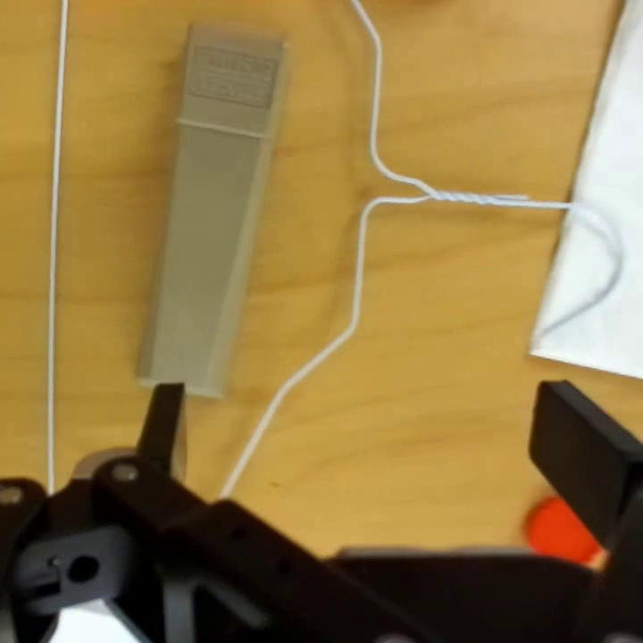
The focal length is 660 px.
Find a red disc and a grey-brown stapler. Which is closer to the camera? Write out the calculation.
Red disc: at (560, 531), depth: about 27.9 cm
Grey-brown stapler: at (218, 214), depth: about 24.6 cm
Comparison: 24.6 < 27.9
Answer: grey-brown stapler
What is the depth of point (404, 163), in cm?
26.3
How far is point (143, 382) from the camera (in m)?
0.265
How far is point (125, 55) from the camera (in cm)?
25.4
